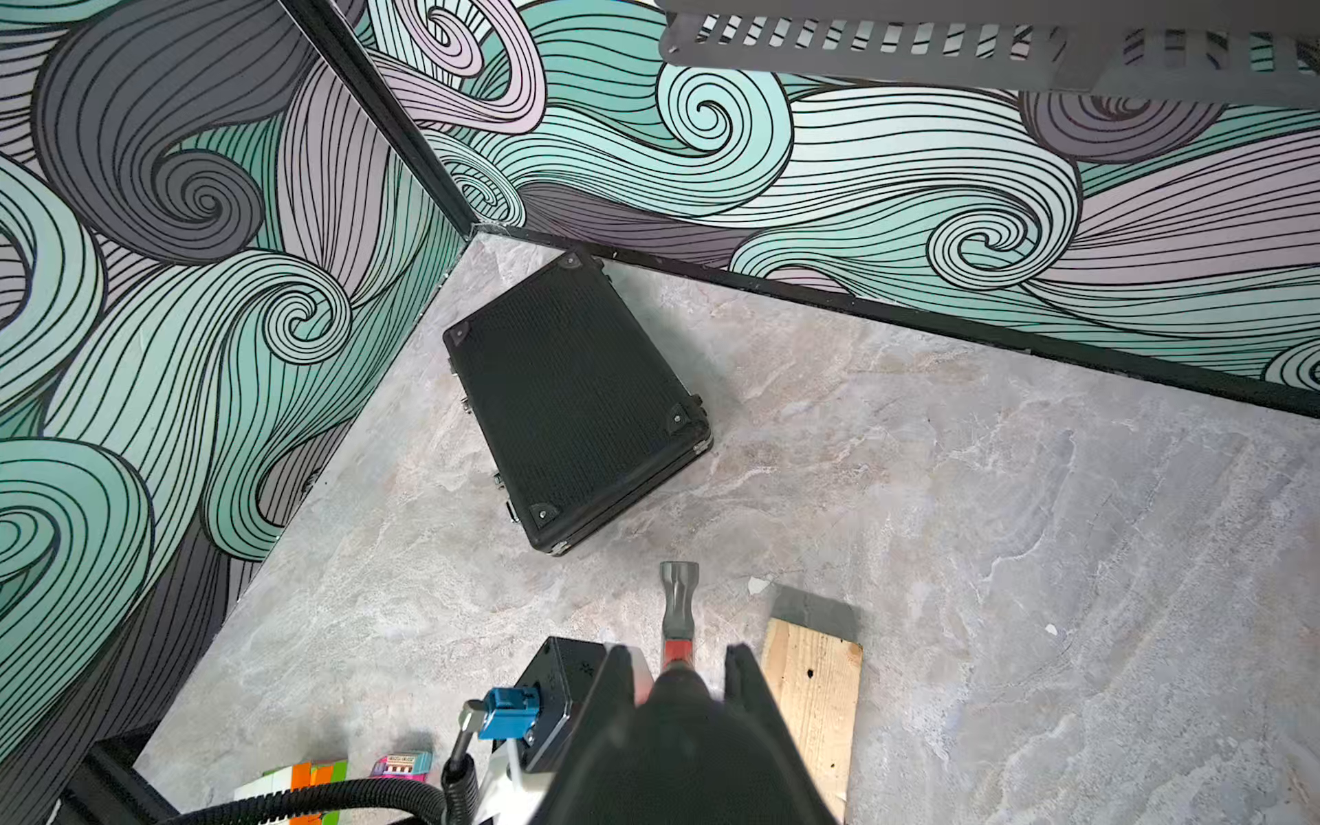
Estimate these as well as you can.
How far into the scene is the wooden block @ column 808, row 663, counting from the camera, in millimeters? 379 millimeters
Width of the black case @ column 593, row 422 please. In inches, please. 8.0 inches
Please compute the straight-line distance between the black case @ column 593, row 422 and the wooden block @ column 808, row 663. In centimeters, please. 28.7 centimeters
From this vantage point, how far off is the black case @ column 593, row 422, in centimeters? 48.9 centimeters
